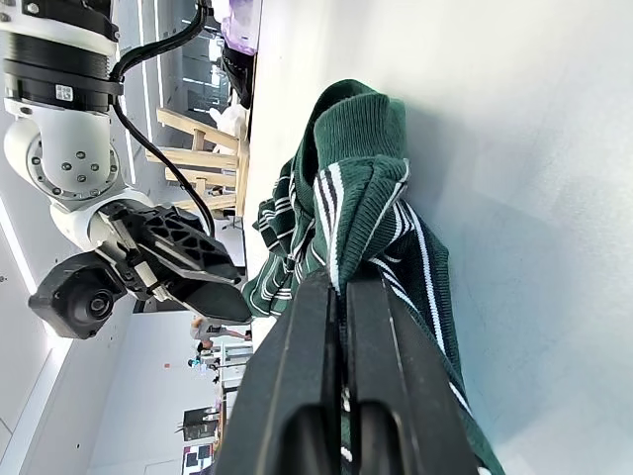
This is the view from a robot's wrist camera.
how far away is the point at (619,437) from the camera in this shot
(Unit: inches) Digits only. 2.7
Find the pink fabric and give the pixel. Not in the image
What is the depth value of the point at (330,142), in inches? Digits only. 4.4
